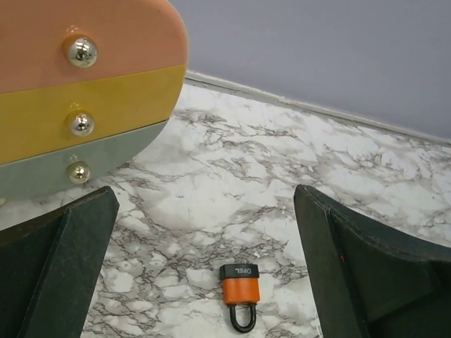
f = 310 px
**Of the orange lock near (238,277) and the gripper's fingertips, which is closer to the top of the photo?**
the gripper's fingertips

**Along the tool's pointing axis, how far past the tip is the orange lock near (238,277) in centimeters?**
4cm

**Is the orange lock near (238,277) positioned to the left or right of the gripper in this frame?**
right

